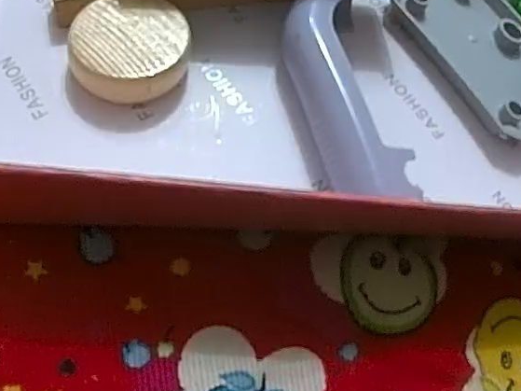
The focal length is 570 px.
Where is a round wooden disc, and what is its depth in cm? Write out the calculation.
Location: (130, 40)
Endpoints: (68, 48), (189, 48)
Span in pixels = 189 - 68 = 121 px
Real span: about 3.0 cm
Depth = focal length * real span / span in pixels = 570 * 3.0 / 121 = 14.1 cm
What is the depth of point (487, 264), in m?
0.132
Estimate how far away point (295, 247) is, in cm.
13.0
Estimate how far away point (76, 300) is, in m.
0.124
